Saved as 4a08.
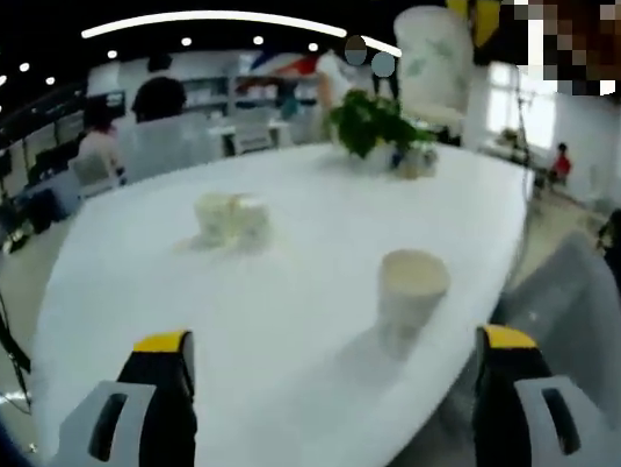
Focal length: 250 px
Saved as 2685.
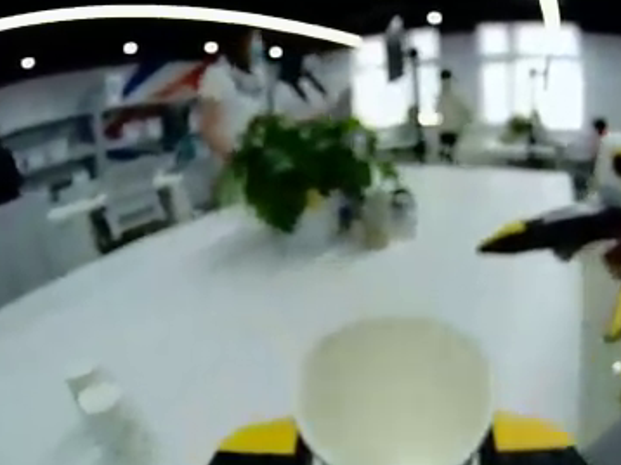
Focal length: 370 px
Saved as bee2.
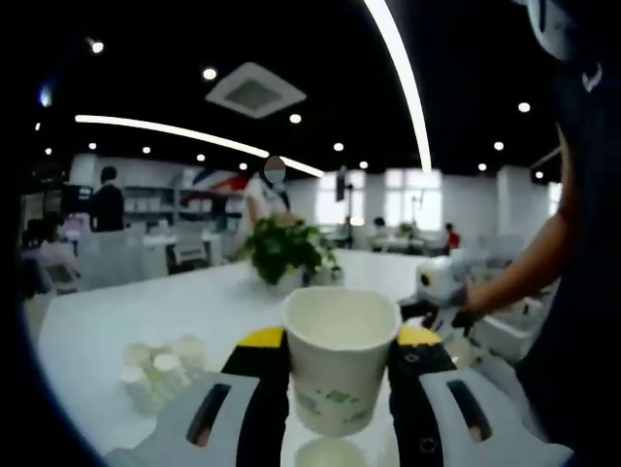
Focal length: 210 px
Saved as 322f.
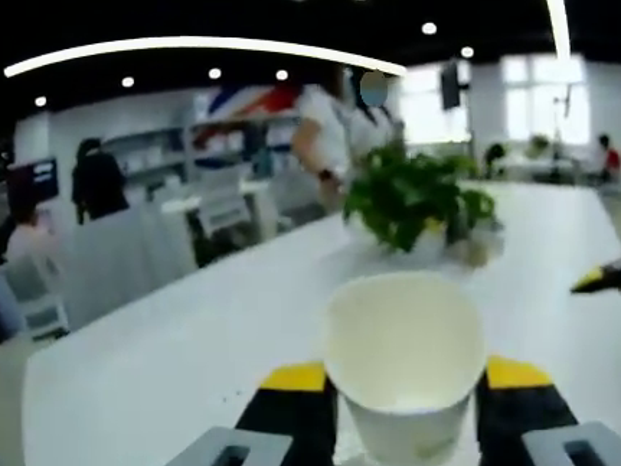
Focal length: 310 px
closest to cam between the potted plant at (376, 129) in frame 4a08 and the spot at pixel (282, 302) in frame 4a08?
The spot at pixel (282, 302) in frame 4a08 sits closer.
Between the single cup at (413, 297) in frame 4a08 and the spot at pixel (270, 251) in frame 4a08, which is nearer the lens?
Pretty sure it's the single cup at (413, 297) in frame 4a08.
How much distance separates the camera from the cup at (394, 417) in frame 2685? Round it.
I'd estimate 9 cm.
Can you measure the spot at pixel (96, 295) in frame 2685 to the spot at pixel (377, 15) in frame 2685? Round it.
About 593 cm.
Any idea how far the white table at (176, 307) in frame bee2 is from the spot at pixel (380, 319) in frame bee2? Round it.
It's about 76 cm.
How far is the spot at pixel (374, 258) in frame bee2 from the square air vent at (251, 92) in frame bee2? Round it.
Best guess: 221 cm.
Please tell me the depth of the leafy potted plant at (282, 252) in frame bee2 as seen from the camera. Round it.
The camera is 72 cm from the leafy potted plant at (282, 252) in frame bee2.
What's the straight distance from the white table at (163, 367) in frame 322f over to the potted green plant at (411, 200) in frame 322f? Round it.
That's roughly 61 cm.
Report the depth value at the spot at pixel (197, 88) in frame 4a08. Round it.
About 401 cm from the camera.
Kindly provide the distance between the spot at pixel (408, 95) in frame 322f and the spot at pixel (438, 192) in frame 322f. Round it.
They're about 577 cm apart.
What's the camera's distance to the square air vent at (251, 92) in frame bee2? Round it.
Roughly 179 cm.
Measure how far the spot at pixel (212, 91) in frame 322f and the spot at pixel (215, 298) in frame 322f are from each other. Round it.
It's about 517 cm.
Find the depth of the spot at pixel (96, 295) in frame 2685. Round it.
Roughly 74 cm from the viewpoint.
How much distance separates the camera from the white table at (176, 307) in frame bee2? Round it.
Estimated at 56 cm.
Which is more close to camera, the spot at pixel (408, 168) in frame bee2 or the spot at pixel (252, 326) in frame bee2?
The spot at pixel (252, 326) in frame bee2, it seems.
